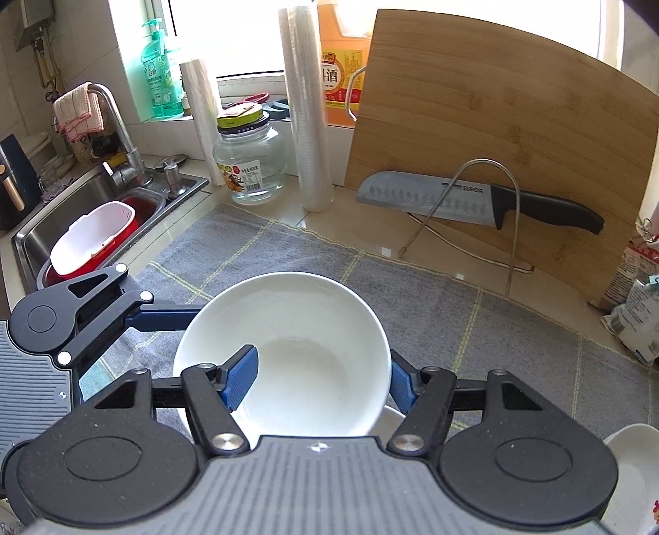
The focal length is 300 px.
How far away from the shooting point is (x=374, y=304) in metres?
0.33

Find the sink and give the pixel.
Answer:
(53, 214)

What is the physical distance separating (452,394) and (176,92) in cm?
80.3

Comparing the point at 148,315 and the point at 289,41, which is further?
the point at 289,41

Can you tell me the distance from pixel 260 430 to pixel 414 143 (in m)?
0.32

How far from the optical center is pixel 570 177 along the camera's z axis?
21.8 cm

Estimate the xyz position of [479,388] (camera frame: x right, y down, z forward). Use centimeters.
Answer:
(4.9, 3.3, 8.1)

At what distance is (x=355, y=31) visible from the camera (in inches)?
12.26

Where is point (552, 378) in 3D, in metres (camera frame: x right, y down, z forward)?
(0.244, 0.102, 0.238)

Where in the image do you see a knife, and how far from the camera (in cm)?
(474, 200), 28.8 cm

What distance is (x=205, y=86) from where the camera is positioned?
1.324 ft

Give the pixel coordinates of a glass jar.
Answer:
(249, 165)

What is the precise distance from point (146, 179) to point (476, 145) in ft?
2.21

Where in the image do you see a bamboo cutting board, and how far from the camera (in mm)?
[494,136], 255 mm

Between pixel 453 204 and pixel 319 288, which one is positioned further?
pixel 453 204

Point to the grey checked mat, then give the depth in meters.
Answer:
(412,288), 0.335 meters

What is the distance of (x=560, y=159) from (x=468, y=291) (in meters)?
0.19

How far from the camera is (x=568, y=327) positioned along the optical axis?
27.3 cm

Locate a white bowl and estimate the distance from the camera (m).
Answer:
(313, 321), 0.150 m

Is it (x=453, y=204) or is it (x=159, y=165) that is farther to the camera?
(x=159, y=165)

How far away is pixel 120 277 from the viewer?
153 mm

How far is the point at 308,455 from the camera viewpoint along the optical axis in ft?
0.18

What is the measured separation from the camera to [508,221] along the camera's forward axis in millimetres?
274
